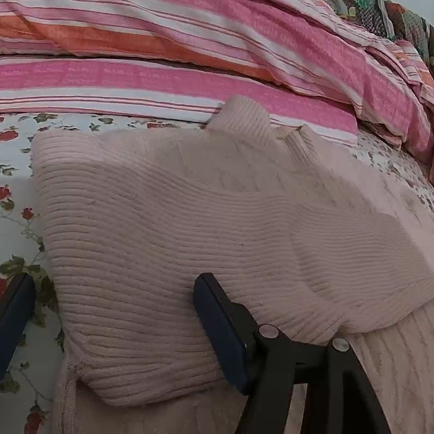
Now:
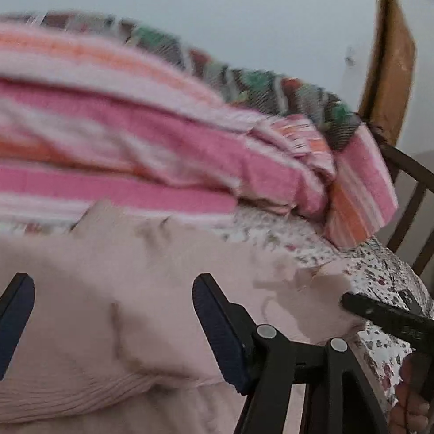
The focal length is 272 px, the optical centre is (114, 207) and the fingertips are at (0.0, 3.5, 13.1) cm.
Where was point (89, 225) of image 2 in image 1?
[226, 121]
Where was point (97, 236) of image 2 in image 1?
[238, 134]
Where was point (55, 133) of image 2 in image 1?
[169, 23]
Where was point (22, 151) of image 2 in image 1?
[130, 46]
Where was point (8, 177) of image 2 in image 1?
[117, 73]
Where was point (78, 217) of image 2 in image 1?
[208, 115]
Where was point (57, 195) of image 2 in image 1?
[180, 91]
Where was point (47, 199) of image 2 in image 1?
[169, 95]
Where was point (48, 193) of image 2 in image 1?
[169, 89]
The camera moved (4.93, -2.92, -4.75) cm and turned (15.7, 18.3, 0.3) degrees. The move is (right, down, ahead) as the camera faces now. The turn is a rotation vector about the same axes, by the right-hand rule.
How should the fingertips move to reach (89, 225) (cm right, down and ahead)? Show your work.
In image 1: (226, 121)
Lens distortion: too large to triangulate
Depth: about 28.8 cm
Right of the camera = (x - centre x) * depth / focal length = (89 - 114) * 28.8 / 272 = -2.6 cm
Down from the camera = (y - centre y) * depth / focal length = (225 - 207) * 28.8 / 272 = 1.9 cm
From the fingertips = (right, down, depth) - fingertips = (-2.6, 1.9, 28.8) - (0.0, 3.5, 13.1) = (-2.6, -1.6, 15.7) cm
Between the fingers? no
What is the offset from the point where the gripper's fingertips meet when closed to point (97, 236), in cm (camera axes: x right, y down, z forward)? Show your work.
In image 1: (238, 134)
Lens distortion: too large to triangulate
Depth: about 27.6 cm
Right of the camera = (x - centre x) * depth / focal length = (97 - 114) * 27.6 / 272 = -1.7 cm
Down from the camera = (y - centre y) * depth / focal length = (236 - 207) * 27.6 / 272 = 2.9 cm
From the fingertips = (right, down, depth) - fingertips = (-1.7, 2.9, 27.6) - (0.0, 3.5, 13.1) = (-1.7, -0.6, 14.5) cm
Between the fingers? no
